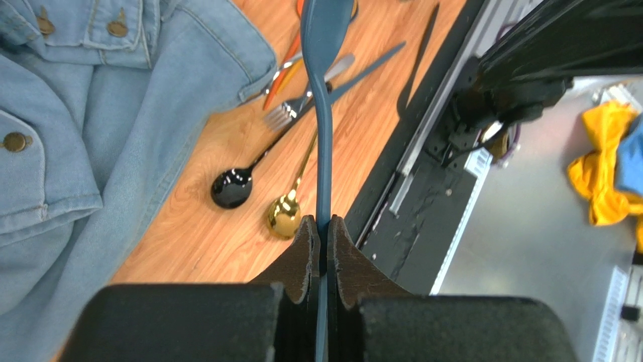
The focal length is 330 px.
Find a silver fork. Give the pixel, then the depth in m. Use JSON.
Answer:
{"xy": [281, 114], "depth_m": 0.392}

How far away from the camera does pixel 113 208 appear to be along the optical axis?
0.285 metres

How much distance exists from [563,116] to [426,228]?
1.249ft

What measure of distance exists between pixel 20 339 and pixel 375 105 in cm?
43.5

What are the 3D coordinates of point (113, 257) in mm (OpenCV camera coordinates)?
(-190, 66, 289)

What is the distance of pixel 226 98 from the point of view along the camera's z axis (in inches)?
12.91

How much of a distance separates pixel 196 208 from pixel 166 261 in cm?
6.0

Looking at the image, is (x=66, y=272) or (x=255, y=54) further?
(x=255, y=54)

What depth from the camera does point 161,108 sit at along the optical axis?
0.312 metres

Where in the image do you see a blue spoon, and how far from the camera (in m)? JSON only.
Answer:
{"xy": [325, 151], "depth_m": 0.131}

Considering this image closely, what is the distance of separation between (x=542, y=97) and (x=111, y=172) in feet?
1.513

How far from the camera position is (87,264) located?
0.279m

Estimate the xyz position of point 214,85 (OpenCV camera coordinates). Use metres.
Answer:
(-0.112, -0.099, 0.326)

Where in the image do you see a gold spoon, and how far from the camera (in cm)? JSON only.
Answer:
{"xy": [284, 214], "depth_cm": 35.3}

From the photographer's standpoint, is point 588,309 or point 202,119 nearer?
point 202,119

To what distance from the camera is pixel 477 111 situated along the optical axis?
454mm

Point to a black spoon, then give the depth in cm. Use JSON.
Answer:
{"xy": [231, 187], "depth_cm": 33.7}

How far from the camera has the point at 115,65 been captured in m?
0.324

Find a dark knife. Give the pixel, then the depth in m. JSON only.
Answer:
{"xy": [362, 72], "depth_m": 0.443}

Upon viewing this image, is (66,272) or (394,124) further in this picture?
(394,124)

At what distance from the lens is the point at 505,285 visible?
487 millimetres

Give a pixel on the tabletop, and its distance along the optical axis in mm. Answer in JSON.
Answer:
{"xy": [204, 242], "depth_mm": 343}

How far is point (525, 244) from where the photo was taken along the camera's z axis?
1.686 ft
